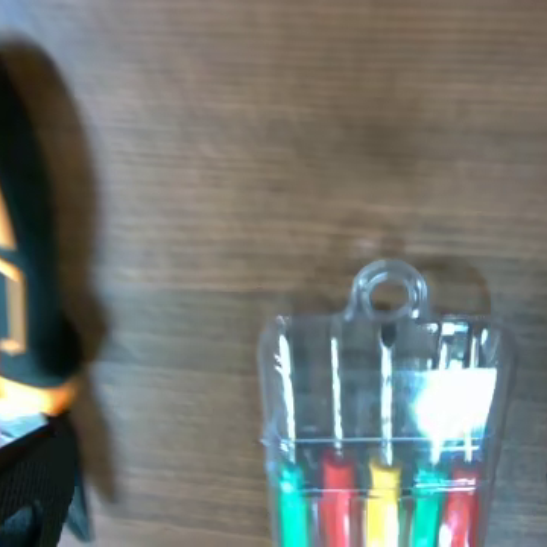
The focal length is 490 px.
Q1. Vertical offset of the screwdriver handle located at (461, 517) w.r.t. gripper axis, gripper frame.
A1. 85 mm down.

Q2. Is it a move to the right to line the TCP up with the screwdriver handle located at (461, 517)?
A2. Yes.

Q3. Looking down the gripper's axis, how far ahead of the tips is the screwdriver handle located at (461, 517)?
A3. 54 mm.

